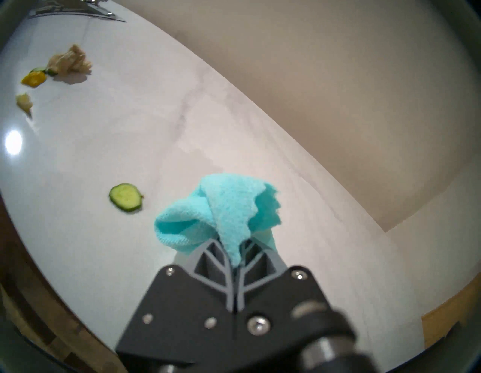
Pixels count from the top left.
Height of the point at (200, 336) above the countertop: 10.1 centimeters.
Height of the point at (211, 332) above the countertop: 10.3 centimeters.
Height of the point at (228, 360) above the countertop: 10.9 centimeters.
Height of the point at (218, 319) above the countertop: 10.2 centimeters.
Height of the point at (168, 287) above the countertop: 8.5 centimeters.
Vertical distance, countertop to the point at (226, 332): 10.5 centimeters.
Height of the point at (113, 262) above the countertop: 0.0 centimeters.
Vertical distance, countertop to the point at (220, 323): 10.3 centimeters.
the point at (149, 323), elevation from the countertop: 9.0 centimeters.
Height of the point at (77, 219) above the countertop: 0.0 centimeters.
